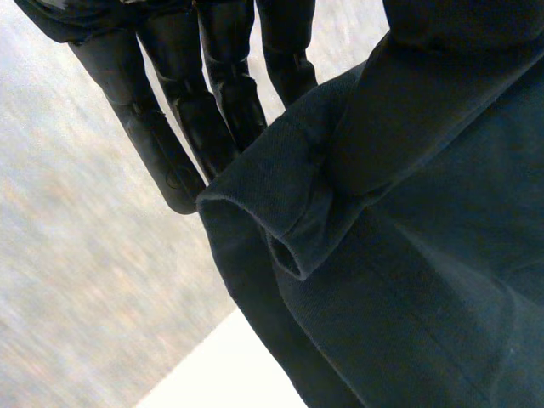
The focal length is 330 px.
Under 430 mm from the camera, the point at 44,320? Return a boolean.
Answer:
False
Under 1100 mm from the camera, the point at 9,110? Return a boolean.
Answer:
True
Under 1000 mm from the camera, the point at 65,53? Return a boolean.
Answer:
True
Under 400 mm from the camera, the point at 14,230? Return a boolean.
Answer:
False
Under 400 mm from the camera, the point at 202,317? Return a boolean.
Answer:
False
